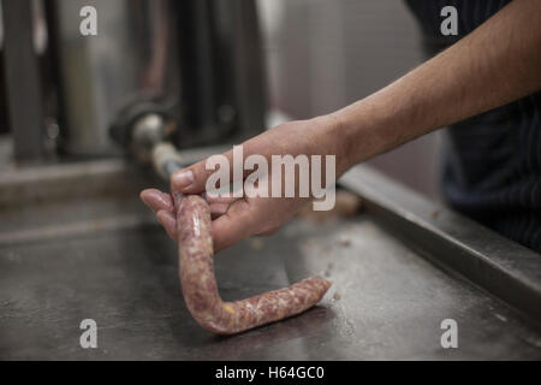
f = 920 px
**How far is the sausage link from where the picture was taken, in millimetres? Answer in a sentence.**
The picture puts the sausage link at a depth of 840 millimeters.

